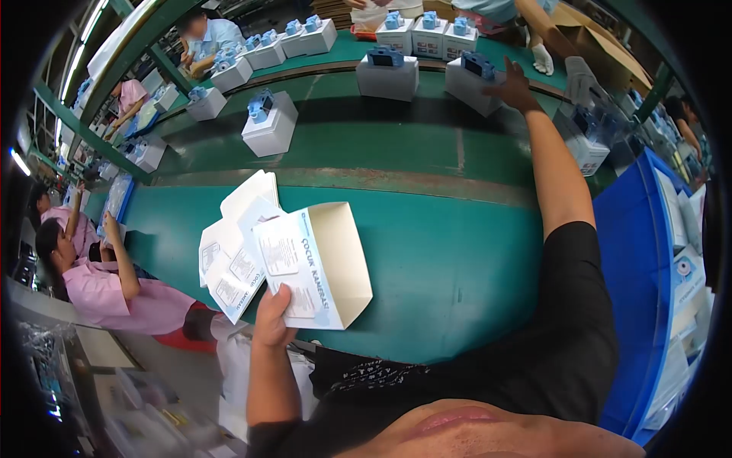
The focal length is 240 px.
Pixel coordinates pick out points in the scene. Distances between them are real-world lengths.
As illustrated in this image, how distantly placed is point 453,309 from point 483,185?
248 mm

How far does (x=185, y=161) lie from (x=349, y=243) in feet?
2.474

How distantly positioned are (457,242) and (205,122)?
97.7cm

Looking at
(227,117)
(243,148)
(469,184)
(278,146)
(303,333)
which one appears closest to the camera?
(303,333)

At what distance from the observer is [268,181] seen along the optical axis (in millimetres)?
489

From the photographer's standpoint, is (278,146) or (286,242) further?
(278,146)

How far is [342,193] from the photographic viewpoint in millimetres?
458

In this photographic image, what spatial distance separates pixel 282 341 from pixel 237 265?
19.6 cm

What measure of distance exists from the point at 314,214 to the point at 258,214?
0.190 metres

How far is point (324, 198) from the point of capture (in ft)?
1.521

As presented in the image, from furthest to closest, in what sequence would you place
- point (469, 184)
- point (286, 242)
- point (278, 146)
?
point (278, 146) > point (469, 184) > point (286, 242)

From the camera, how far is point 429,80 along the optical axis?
0.540 metres

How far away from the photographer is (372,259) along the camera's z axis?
416 millimetres

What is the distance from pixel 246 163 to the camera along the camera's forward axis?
1.799ft

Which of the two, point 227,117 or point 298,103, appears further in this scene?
point 227,117

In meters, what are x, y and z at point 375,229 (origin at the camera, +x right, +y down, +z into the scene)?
(0.021, -0.008, 0.426)

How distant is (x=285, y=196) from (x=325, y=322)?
0.310 meters

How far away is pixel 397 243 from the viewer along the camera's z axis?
16.19 inches

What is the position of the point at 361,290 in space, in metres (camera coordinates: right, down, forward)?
(-0.003, 0.085, 0.343)

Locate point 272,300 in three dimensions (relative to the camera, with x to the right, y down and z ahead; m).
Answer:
(-0.116, 0.086, 0.273)

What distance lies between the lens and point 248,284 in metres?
0.393

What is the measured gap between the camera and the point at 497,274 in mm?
363
